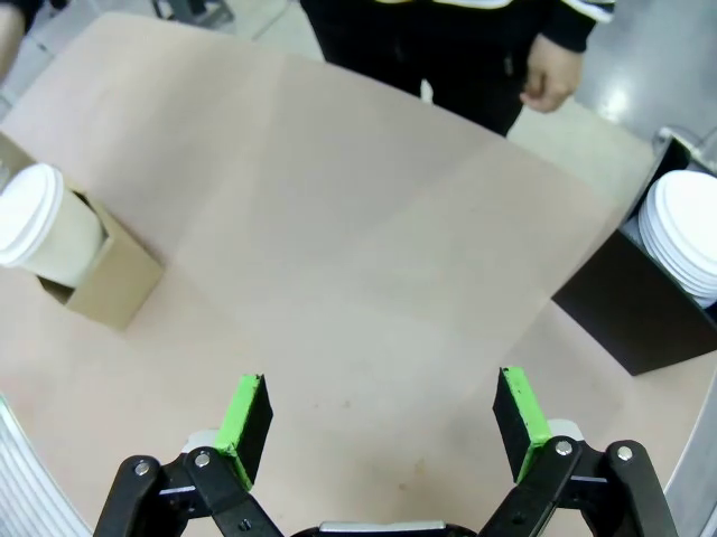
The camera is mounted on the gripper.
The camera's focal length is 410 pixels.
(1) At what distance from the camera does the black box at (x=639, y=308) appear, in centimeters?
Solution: 23.6 cm
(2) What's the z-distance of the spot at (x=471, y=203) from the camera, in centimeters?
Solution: 37.4 cm
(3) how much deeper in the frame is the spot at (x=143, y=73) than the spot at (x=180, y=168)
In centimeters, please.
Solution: 8.6 cm
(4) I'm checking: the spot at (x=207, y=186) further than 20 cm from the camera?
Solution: Yes
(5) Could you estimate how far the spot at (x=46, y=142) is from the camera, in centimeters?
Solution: 51.7 cm
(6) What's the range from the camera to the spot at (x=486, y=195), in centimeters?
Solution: 37.4 cm
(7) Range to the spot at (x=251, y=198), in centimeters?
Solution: 40.8 cm
